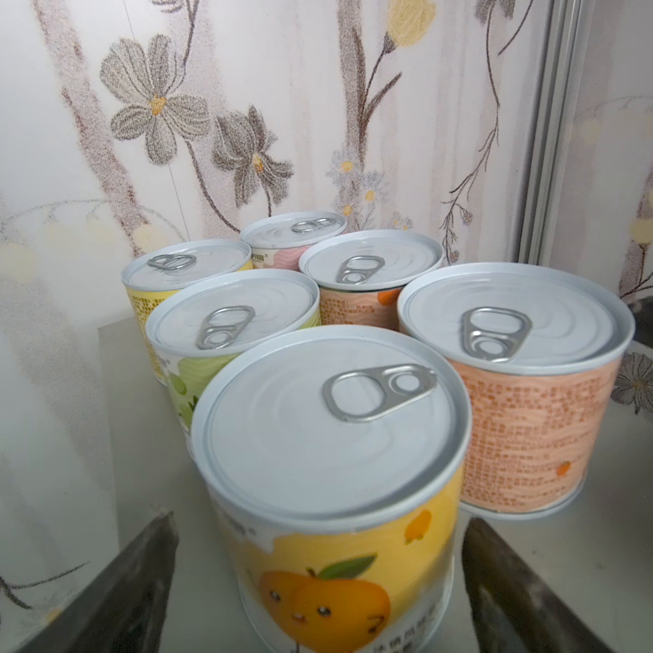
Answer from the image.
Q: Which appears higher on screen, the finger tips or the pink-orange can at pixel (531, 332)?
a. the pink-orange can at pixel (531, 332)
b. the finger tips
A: a.
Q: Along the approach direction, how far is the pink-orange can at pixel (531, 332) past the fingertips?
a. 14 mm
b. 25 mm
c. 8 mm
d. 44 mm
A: d.
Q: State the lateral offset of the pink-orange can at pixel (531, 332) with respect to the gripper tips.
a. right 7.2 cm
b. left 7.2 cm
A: a.
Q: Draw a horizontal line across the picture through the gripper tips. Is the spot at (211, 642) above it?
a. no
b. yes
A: a.
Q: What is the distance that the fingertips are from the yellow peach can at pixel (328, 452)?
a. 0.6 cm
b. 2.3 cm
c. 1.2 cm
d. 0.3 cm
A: b.
